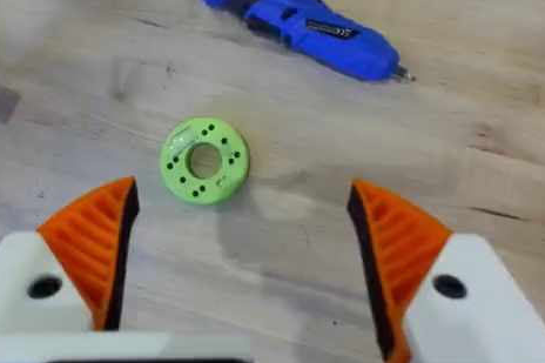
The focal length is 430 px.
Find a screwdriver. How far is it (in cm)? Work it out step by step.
Pixel: (302, 22)
Opposite edges: (298, 52), (322, 1)
Span in pixels = sqrt((322 - 298)^2 + (52 - 1)^2) = 56 px
Real span ≈ 5.3 cm
Depth = focal length * real span / span in pixels = 430 * 5.3 / 56 = 40.7 cm
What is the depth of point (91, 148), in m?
0.467
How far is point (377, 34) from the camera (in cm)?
40.7
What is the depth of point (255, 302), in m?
0.456
